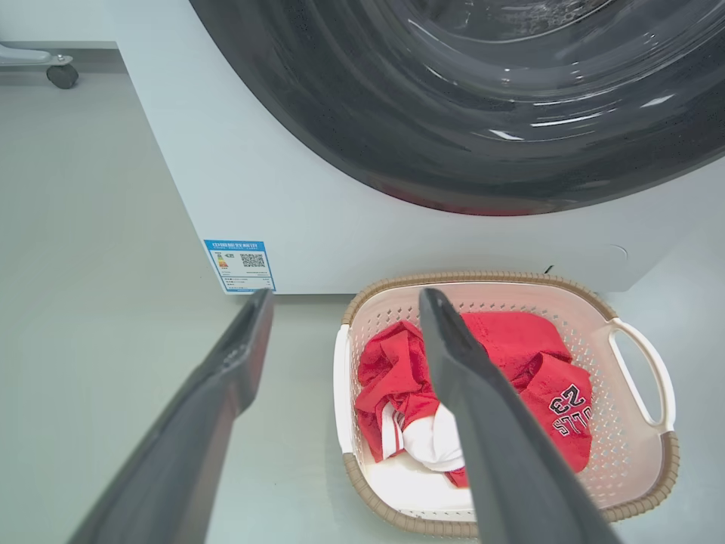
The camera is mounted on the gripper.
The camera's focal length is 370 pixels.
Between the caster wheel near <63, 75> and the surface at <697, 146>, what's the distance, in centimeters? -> 121.1 centimeters
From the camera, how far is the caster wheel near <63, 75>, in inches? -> 33.5 inches
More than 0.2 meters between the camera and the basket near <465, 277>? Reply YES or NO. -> YES
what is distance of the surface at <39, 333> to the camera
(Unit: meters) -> 0.478 meters
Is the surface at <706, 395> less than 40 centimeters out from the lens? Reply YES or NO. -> NO
